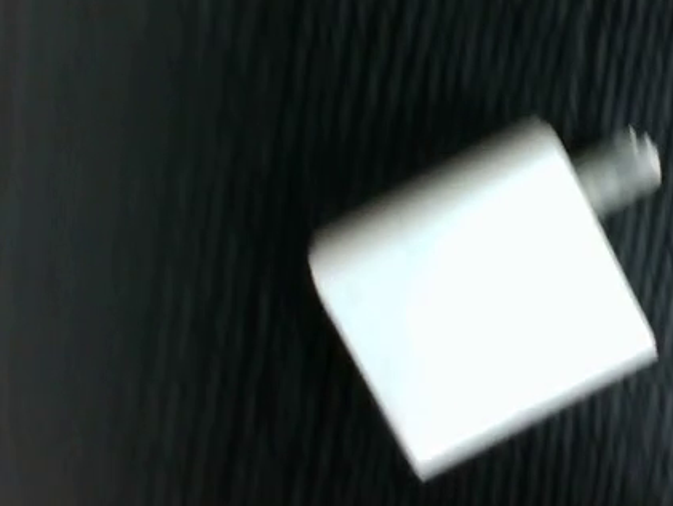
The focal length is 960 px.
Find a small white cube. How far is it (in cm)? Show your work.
Position in the image: (483, 308)
Endpoints: (356, 362), (602, 234)
Span in pixels = √((602 − 356)² + (362 − 234)²) = 277 px
True span ≈ 5.2 cm
Depth = focal length × true span / span in pixels = 960 × 5.2 / 277 = 18.0 cm
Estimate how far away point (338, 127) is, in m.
0.200
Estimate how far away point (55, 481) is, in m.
0.214
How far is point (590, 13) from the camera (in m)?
0.196
